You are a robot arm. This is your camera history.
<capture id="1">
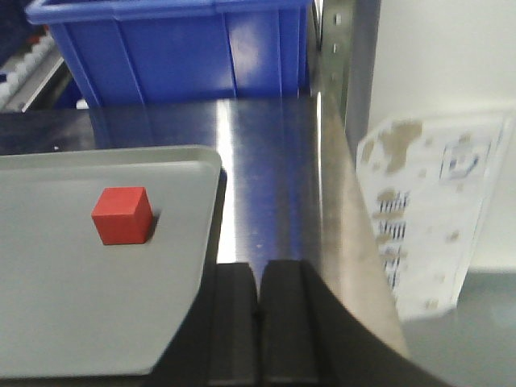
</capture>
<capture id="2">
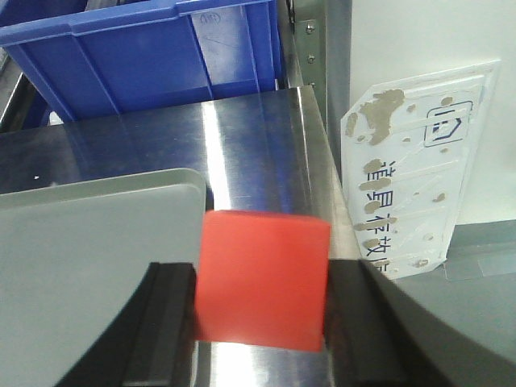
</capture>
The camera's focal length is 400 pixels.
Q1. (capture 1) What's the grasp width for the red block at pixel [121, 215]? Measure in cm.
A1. Looks like 5.2 cm.

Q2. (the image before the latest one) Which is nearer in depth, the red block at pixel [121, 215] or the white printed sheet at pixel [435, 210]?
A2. The red block, I think.

